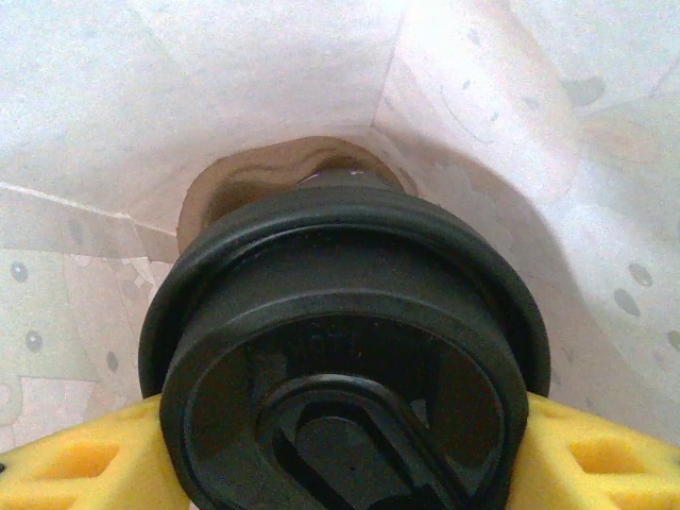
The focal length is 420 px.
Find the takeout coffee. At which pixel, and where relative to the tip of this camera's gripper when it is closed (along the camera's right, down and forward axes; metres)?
(346, 350), offset (0.000, -0.020, -0.022)

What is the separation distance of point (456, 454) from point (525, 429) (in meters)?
0.01

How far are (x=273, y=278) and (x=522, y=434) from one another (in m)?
0.06

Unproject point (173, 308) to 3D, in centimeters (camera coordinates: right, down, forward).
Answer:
(-3.3, 1.0, 8.3)

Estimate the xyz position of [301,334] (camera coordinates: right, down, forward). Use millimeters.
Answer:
(-7, 12, 70)

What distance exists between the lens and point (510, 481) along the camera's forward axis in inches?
3.33

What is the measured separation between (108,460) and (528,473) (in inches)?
2.91

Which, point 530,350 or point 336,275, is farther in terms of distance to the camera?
point 530,350

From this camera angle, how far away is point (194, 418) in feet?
0.24

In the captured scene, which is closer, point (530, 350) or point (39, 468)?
point (39, 468)

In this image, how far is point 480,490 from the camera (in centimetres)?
7.9

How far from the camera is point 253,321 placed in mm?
66

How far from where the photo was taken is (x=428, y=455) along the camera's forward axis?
0.08 metres

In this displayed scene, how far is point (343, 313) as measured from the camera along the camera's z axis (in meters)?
0.07

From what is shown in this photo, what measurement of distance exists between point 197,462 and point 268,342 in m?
0.03

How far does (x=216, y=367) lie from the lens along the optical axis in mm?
70

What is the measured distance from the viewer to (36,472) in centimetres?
6.4
